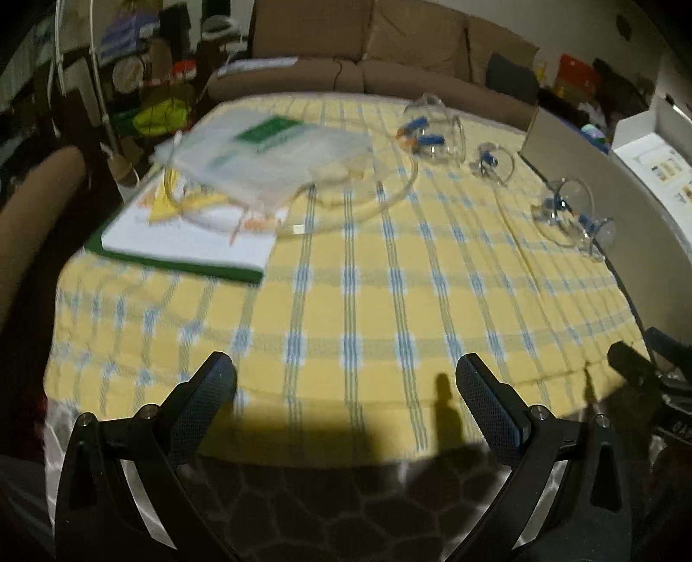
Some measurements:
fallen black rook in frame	no
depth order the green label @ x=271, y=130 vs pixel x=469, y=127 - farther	pixel x=469, y=127
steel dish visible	no
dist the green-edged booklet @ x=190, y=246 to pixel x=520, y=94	1788 millimeters
